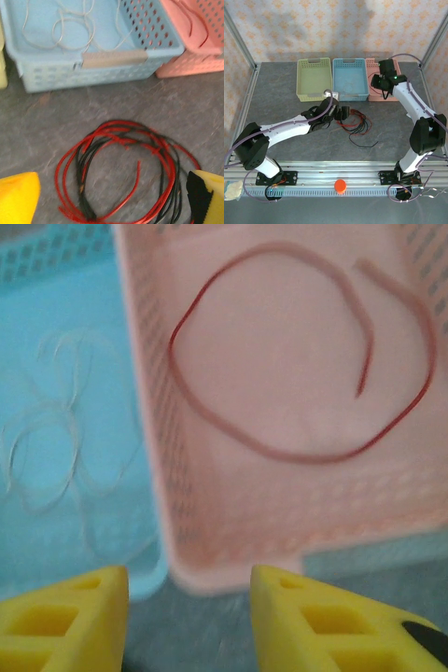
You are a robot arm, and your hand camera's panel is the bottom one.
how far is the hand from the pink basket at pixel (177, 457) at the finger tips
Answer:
6.1 in away.
